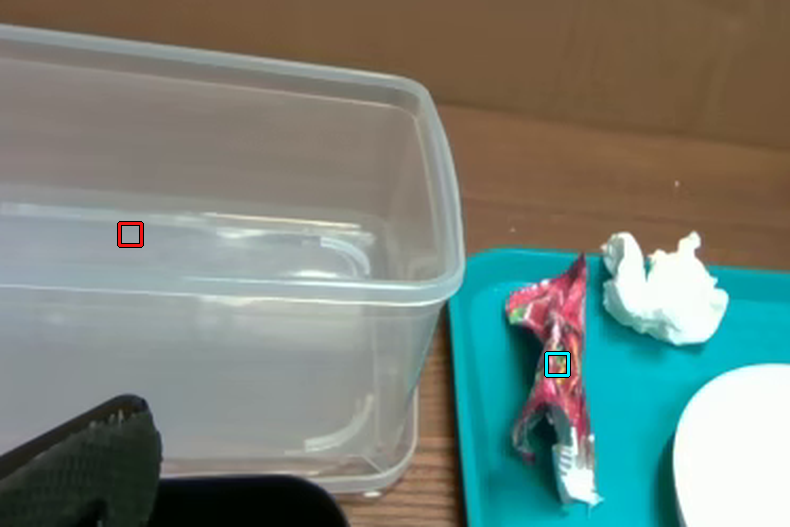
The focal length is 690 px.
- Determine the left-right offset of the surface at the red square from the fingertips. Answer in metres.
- Left 0.195 m
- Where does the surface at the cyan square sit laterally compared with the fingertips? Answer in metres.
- Right 0.029 m
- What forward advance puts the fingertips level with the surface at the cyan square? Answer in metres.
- ~0.163 m
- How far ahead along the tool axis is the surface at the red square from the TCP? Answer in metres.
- ~0.254 m
